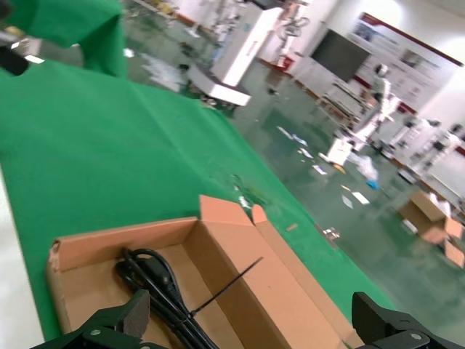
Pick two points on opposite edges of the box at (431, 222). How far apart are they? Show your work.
Real size ≈ 37.1 cm
Edges: (420, 235), (441, 211)
Apparent size = √((441 - 420)² + (235 - 211)²) = 32 px
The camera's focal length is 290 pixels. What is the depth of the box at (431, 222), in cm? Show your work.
Distance = focal length × real size / apparent size = 290 × 37.1 / 32 = 336.2 cm
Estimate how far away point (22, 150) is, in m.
0.37
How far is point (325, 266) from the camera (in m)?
0.57
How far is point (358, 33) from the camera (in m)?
5.51
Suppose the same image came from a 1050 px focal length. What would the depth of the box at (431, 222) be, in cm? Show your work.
Distance = focal length × real size / apparent size = 1050 × 37.1 / 32 = 1217.3 cm
